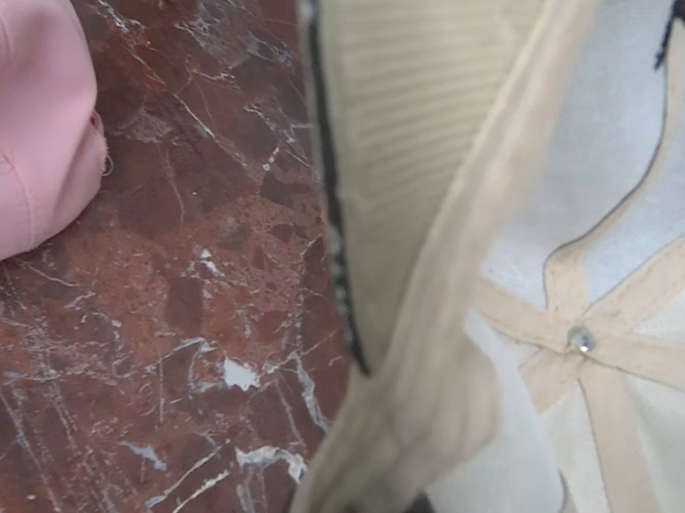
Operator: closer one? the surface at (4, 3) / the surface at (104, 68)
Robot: surface at (4, 3)
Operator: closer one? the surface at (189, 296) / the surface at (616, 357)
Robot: surface at (616, 357)
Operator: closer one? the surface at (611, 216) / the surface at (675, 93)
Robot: surface at (675, 93)
